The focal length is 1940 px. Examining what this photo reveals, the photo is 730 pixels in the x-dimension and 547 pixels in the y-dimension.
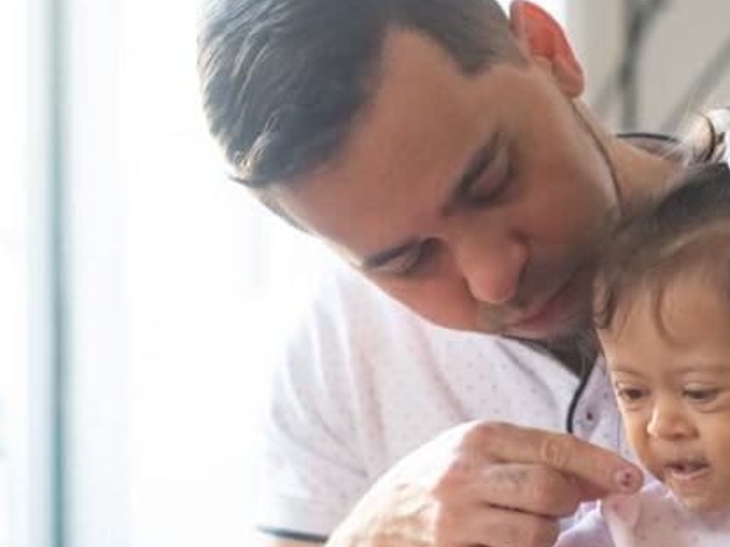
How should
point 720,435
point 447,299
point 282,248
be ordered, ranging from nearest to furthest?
point 720,435 → point 447,299 → point 282,248

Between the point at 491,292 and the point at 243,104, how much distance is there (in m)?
0.24

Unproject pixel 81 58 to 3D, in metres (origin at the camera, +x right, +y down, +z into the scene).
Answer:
(-0.50, -0.38, 3.49)

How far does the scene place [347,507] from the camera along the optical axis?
1.84 m

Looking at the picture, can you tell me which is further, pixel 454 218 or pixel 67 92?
pixel 67 92

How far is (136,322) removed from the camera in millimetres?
3424

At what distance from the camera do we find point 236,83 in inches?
59.6

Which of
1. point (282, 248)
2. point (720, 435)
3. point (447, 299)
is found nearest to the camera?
point (720, 435)

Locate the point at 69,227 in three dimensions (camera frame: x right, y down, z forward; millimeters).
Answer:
(-522, -80, 3472)

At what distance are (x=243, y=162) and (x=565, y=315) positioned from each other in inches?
11.8

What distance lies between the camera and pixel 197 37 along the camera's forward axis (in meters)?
1.59

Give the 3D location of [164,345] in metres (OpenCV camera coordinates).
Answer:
(-0.35, 0.12, 3.37)

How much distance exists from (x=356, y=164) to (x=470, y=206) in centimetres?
10

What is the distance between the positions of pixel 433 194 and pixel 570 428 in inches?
10.7

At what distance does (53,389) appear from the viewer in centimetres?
347

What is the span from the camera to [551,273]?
5.13ft

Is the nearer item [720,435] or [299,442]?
[720,435]

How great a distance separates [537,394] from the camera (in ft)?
5.71

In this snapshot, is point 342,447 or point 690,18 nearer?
point 342,447

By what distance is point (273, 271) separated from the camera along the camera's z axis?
330 centimetres

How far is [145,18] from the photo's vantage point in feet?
11.2

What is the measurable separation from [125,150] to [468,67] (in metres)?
1.99

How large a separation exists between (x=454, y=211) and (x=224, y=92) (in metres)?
0.20
